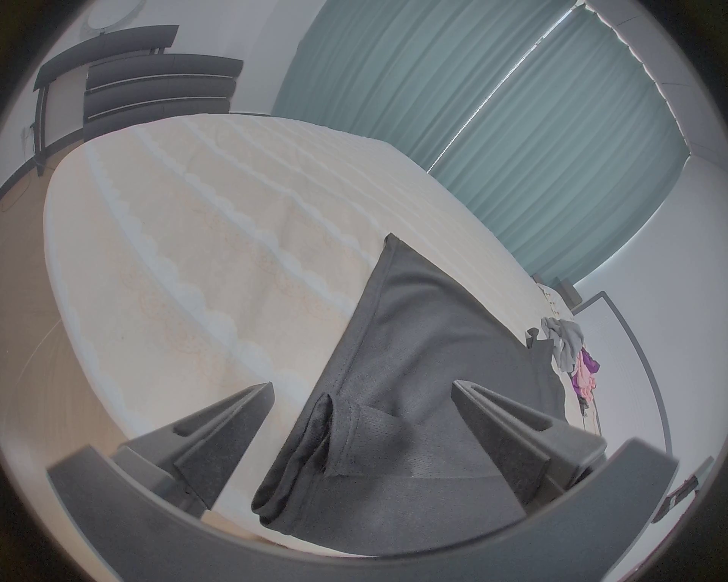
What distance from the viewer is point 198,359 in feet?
0.29

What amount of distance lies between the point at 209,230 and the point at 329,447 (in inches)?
6.93

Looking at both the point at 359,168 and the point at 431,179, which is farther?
the point at 431,179

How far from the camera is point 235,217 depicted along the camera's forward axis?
0.493 feet

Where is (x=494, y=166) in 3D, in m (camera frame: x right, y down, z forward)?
(0.979, -0.934, 1.153)

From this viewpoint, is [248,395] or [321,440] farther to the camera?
[321,440]

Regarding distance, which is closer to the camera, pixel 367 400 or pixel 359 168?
pixel 367 400

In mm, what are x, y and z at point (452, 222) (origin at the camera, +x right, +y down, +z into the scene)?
(271, -208, 554)

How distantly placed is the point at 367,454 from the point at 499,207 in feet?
5.86

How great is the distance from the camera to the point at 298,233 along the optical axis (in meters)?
0.18

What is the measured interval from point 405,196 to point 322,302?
0.39m

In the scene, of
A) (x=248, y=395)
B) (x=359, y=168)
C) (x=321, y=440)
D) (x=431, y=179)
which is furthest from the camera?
(x=431, y=179)

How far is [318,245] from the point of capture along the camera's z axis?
0.19m

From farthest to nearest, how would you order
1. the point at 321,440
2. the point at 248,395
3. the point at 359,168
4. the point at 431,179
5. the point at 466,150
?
the point at 466,150 > the point at 431,179 > the point at 359,168 > the point at 321,440 > the point at 248,395

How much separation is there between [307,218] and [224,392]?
17.9 centimetres

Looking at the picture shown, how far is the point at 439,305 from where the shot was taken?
0.24 metres

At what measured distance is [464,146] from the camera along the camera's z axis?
3.807 feet

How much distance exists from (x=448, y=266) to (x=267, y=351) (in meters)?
0.32

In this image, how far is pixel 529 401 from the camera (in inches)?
9.39

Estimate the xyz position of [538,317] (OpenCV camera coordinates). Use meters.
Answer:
(0.692, 0.104, 0.614)

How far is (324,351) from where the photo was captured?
0.14m

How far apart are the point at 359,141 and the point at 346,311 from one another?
771 millimetres

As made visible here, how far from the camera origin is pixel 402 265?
237 mm
